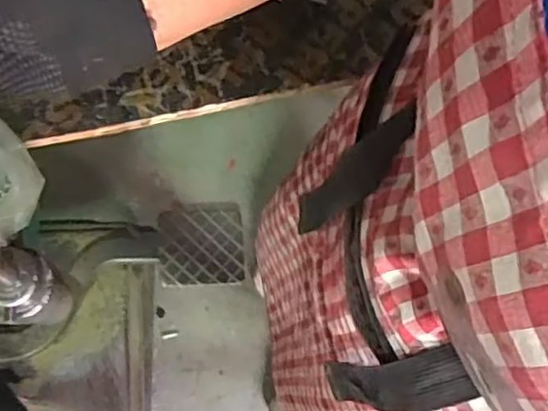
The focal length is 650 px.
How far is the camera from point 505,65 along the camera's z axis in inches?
7.39

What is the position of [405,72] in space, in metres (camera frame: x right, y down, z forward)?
(0.078, -0.080, 0.412)

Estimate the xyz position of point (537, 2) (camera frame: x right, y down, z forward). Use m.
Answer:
(0.066, -0.051, 0.177)

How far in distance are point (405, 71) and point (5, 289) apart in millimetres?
273

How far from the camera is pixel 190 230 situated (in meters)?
1.12

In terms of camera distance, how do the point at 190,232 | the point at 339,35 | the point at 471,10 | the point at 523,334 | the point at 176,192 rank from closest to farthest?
the point at 523,334 < the point at 471,10 < the point at 339,35 < the point at 190,232 < the point at 176,192

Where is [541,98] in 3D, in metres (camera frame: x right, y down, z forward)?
(0.066, -0.026, 0.172)

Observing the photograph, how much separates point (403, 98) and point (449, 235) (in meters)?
0.20

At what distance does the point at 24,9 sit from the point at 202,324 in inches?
40.56

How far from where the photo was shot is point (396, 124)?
0.37 m

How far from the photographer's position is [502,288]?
18.6 centimetres

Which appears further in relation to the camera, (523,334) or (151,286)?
(151,286)

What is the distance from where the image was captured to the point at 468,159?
0.20 meters

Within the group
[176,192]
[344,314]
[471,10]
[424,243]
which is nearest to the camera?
[471,10]

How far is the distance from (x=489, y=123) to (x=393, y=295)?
186mm

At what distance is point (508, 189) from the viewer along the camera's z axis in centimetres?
18.6

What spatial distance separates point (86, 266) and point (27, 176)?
0.61 metres

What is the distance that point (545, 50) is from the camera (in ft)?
0.57

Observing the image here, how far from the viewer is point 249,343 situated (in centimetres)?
121.3

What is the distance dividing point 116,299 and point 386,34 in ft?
2.46

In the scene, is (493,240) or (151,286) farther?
(151,286)

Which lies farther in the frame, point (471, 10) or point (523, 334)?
point (471, 10)

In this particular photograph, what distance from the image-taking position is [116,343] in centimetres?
112.2
